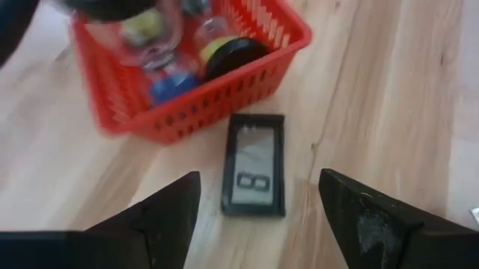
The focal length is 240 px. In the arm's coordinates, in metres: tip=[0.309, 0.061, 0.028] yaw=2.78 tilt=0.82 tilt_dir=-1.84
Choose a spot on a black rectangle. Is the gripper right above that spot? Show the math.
Black rectangle: pixel (255, 173)
Spot straight below the gripper: (265, 194)
Offset right in the picture ≈ -0.005 m
Offset up in the picture ≈ 0.012 m
Picture right, in the arm's axes = (cos(yaw), sin(yaw)) = (cos(2.78), sin(2.78)) = (-0.935, 0.354)
Picture up, in the arm's axes = (-sin(yaw), cos(yaw)) = (-0.354, -0.935)
Move = offset right × picture right + offset up × picture up = -0.005 × (-0.935, 0.354) + 0.012 × (-0.354, -0.935) = (0.000, -0.013) m
New position = tip + move = (0.309, 0.061) + (0.000, -0.013) = (0.309, 0.048) m
Length of the move = √(0.000² + (-0.013)²) = 0.013 m
Lined up (within 0.02 m)? 0.013 < 0.02, so yes
